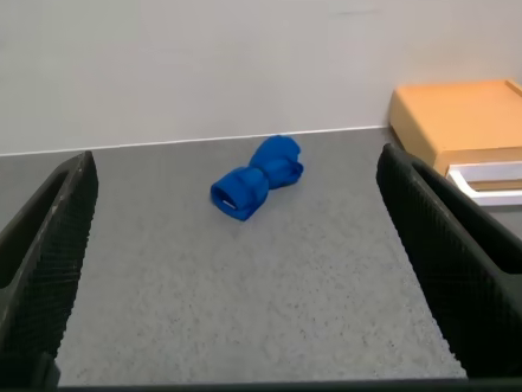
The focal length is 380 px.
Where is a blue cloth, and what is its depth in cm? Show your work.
Position in the image: (257, 179)
Endpoints: (222, 210), (297, 146)
Span in the image = √((297 - 222)² + (210 - 146)²) = 99 px
True span ≈ 16.7 cm
Distance from the camera = focal length × true span / span in the image = 380 × 16.7 / 99 = 64.1 cm
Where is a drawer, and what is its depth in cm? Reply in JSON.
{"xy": [487, 122], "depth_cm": 56.2}
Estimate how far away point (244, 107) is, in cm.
73.3
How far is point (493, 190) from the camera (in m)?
0.55
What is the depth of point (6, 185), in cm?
74.0
